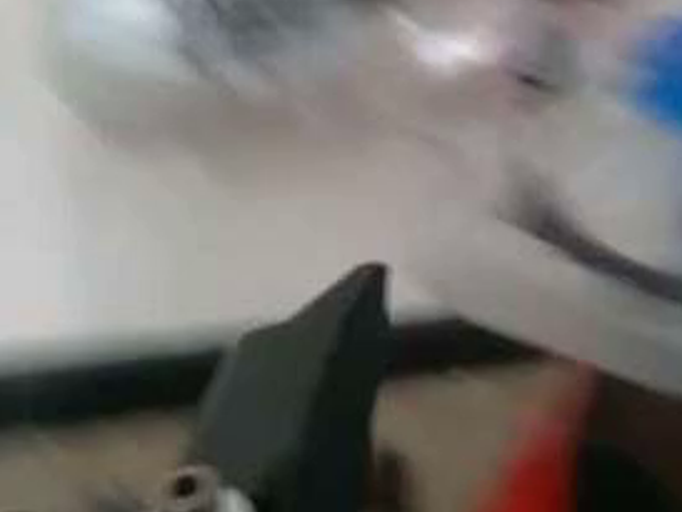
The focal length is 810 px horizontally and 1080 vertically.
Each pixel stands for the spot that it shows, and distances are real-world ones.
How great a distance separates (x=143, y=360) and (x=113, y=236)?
0.076 m

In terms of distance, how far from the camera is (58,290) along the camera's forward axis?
1.533ft

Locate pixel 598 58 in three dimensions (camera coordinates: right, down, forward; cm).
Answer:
(13.4, -7.7, 40.9)

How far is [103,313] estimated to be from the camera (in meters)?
0.484

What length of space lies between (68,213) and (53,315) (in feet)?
0.174

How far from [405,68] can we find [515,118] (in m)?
0.061

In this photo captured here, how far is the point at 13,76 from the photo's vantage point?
0.399 meters

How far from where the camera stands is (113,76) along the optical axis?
13.94 inches

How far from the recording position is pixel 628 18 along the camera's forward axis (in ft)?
1.304

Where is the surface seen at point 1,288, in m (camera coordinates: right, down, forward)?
(-0.171, 0.014, 0.456)

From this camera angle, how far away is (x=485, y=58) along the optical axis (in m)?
0.408

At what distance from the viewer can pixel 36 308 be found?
0.468 metres

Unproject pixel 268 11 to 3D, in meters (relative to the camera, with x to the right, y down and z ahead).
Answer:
(-0.030, -0.081, 0.379)

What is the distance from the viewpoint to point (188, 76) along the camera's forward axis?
1.200 feet

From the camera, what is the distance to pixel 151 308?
0.492 meters
